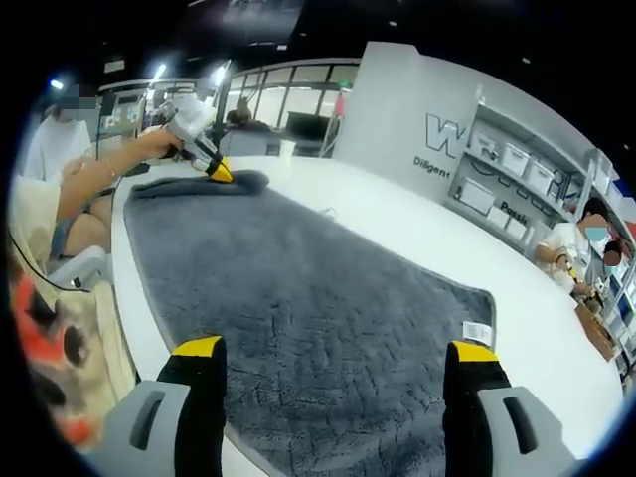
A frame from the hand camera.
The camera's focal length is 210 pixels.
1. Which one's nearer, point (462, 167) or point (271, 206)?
point (271, 206)
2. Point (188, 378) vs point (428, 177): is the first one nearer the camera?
yes
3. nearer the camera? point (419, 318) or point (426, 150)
point (419, 318)
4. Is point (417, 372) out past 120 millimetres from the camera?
yes
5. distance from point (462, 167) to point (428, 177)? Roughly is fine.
roughly 479 millimetres
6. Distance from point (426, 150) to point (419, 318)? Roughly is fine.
roughly 2684 millimetres
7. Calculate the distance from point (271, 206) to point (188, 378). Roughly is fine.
roughly 355 millimetres
